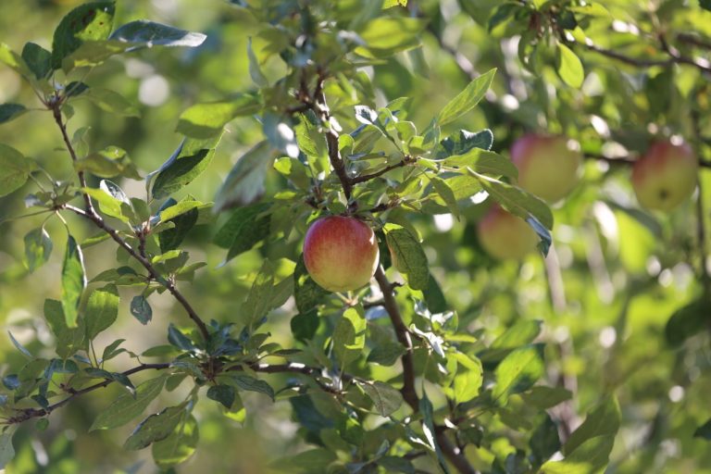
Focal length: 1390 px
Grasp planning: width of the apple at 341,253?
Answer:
7.0 centimetres.
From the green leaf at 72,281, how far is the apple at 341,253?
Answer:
24.1 centimetres.
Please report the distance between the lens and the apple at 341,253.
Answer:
124.3 centimetres.
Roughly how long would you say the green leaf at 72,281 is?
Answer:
7.4 centimetres.
